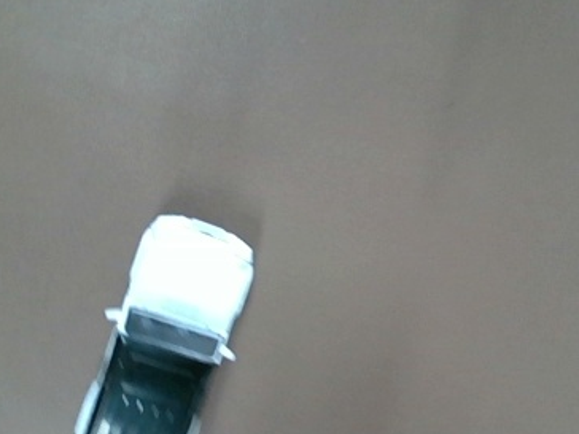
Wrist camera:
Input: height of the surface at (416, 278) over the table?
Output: 0.0 cm
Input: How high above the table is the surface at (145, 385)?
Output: 4.3 cm
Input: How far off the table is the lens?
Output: 29.6 cm
